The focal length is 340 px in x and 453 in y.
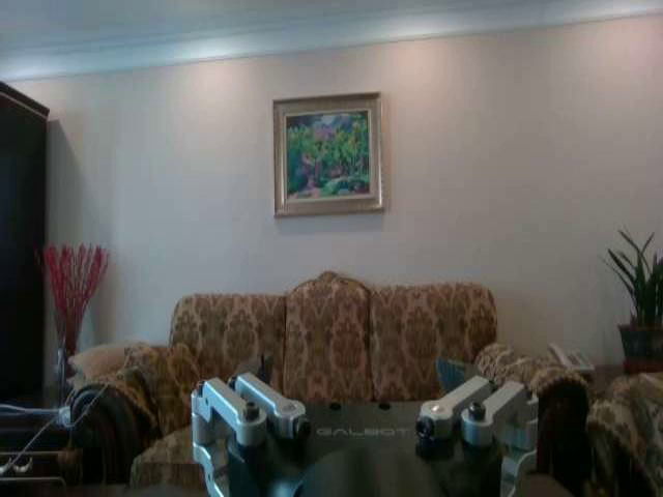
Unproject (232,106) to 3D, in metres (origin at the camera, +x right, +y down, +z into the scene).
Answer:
(-0.755, -0.816, 2.481)

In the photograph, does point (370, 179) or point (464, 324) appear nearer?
point (464, 324)

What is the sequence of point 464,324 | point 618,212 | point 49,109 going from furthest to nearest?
point 49,109
point 618,212
point 464,324

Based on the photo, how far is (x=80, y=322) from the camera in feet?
7.613

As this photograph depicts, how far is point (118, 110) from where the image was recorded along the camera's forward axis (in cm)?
254.6

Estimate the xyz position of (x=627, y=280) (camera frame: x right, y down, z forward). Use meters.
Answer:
(1.920, 0.132, 2.191)

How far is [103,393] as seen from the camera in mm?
1498

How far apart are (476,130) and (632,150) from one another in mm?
1033

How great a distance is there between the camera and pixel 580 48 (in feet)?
7.647

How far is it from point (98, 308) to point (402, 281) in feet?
7.215

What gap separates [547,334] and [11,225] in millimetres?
3648

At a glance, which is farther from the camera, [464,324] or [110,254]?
[110,254]

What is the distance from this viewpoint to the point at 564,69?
7.636 ft

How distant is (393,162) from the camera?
2370 millimetres

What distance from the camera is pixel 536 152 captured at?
2.303m

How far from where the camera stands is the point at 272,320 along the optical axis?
2.068 meters

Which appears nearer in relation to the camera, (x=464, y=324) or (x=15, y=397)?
(x=464, y=324)

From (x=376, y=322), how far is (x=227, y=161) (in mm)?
1388

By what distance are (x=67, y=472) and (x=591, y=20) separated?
3.698 meters

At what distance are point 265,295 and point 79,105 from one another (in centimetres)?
190.9

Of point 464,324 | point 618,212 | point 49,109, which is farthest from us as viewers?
point 49,109

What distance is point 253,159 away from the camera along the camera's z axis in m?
2.440

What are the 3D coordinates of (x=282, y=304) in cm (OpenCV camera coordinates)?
(-32.8, 24.1, 210.9)
